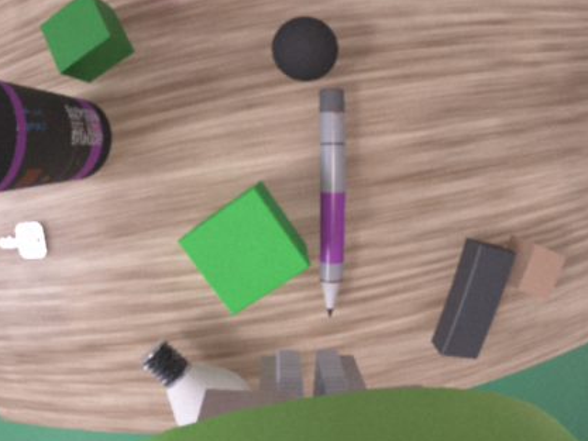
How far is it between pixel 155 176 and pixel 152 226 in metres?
0.034

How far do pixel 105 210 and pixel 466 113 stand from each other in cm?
25.9

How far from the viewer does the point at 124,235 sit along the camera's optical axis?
0.250 m

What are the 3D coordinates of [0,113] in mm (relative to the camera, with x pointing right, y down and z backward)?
(-122, -44, -124)

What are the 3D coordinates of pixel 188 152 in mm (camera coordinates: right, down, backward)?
(-69, -44, -241)

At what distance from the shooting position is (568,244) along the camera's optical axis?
0.258 m

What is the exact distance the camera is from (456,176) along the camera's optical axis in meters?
0.247

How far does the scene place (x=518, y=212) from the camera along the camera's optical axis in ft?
0.828

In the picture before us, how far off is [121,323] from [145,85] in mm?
174

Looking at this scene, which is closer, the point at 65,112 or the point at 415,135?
the point at 65,112

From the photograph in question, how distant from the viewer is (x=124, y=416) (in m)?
0.277

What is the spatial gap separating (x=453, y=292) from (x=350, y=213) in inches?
3.71

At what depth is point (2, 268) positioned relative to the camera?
25.3 cm

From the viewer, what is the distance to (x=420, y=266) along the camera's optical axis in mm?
257

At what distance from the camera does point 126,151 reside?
24.0 centimetres
